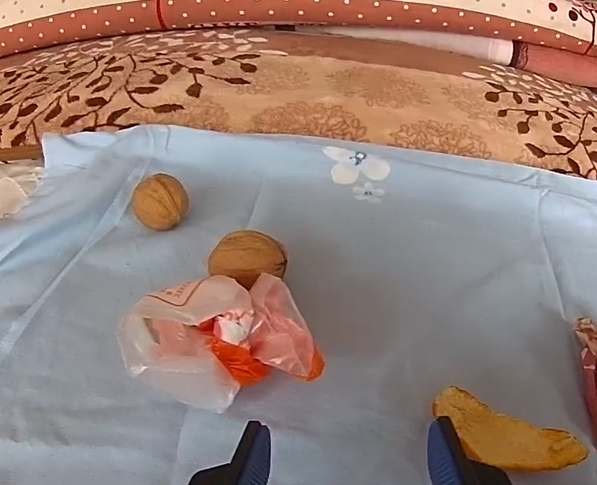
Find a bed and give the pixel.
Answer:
[275,88]

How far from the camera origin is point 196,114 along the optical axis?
38.6 cm

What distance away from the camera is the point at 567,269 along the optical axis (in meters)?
0.264

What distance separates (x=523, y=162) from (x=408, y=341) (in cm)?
27.8

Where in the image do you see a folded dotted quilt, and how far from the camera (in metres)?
(218,1), 0.521 metres

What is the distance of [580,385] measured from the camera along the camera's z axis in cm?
19.1

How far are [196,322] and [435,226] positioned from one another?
0.182 metres

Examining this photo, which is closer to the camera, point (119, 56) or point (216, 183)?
point (216, 183)

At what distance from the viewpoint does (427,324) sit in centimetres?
21.8

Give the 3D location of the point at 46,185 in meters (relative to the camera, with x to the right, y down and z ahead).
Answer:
(-0.177, -0.046, 0.275)

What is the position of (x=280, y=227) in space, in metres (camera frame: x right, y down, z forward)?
(-0.011, -0.009, 0.268)

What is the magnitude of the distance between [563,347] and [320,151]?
0.677 ft

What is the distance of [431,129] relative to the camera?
1.303 ft

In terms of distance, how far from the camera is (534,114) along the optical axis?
17.30 inches

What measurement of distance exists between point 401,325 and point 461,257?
7.5cm

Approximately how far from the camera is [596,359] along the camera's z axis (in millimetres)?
190

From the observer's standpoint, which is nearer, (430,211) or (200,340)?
(200,340)

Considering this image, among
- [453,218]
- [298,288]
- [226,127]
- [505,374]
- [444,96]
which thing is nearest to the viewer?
[505,374]

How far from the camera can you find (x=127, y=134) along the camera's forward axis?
302 mm
